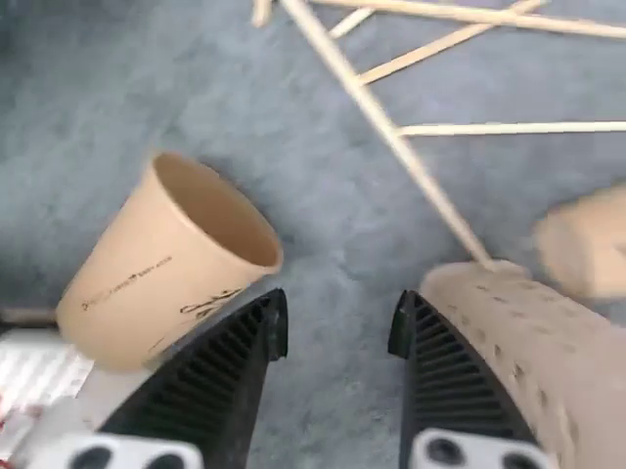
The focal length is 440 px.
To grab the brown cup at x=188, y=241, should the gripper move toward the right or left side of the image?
Left.
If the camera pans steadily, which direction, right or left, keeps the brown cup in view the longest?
Left.
